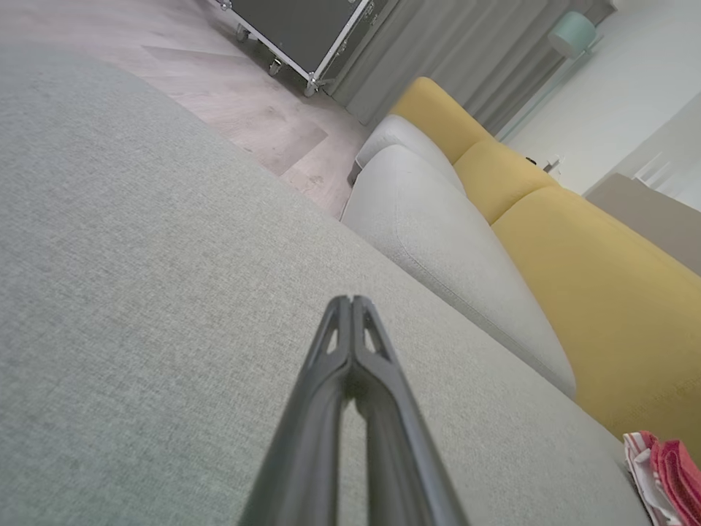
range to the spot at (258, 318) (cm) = 20.4
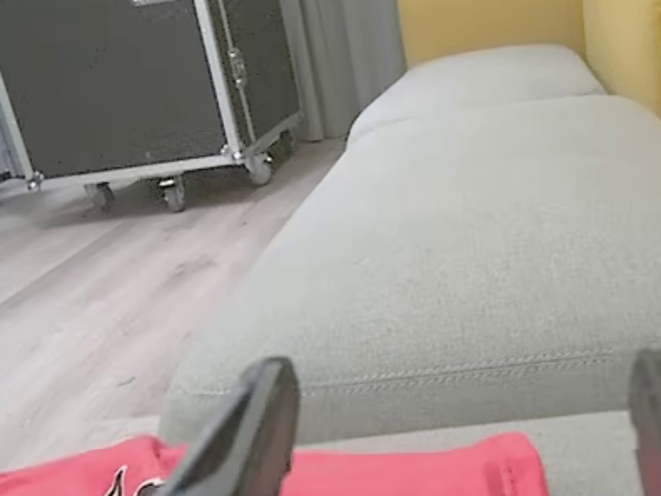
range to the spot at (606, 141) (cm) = 103.9
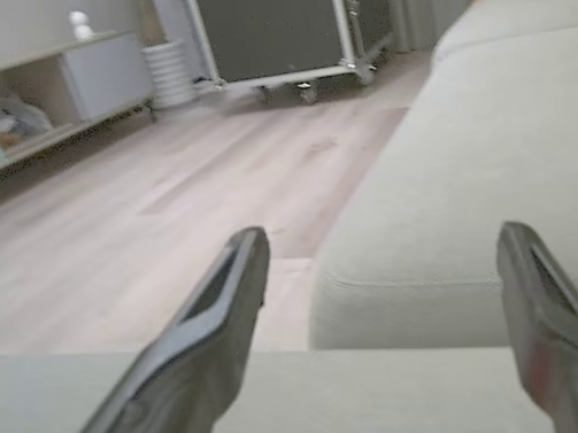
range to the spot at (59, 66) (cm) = 256.8
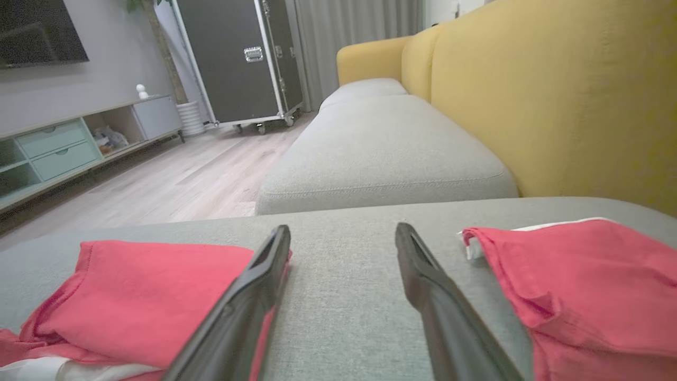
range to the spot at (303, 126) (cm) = 262.9
